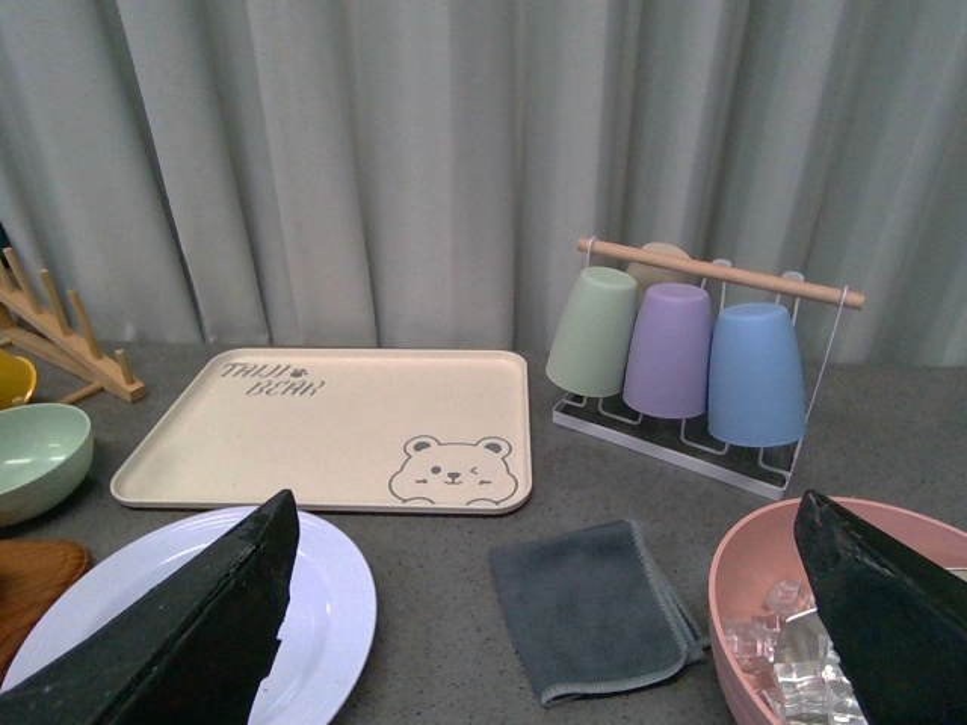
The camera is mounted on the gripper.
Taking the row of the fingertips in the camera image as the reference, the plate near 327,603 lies below it.
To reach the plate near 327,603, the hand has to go left.
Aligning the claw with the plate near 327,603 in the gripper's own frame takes 11.7 centimeters to the left and 27.8 centimeters down.
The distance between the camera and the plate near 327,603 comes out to 41.5 centimeters.
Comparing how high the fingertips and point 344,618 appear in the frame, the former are higher.
